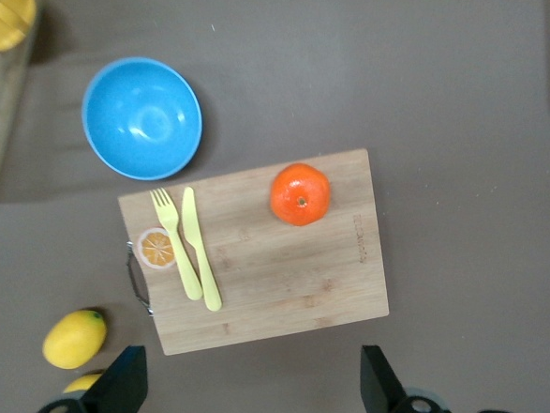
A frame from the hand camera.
Question: Let me know the depth of the spot at pixel (469,181).
Answer: about 48.6 centimetres

Question: please estimate depth for the spot at pixel (226,50)
Answer: about 45.4 centimetres

Question: Given 90 centimetres, is the spot at pixel (252,178) nearer the camera than that? (yes/no)
Answer: yes

Question: How far is the spot at pixel (149,24) from me, looking through this camera?
Answer: about 44.8 centimetres

Question: From where this photo was taken, how far away is the spot at pixel (190,245)?
Answer: about 48.6 centimetres

Question: depth of the spot at pixel (374,221)
Answer: about 48.2 centimetres

Question: i need the depth for the spot at pixel (479,191)
Answer: about 48.9 centimetres

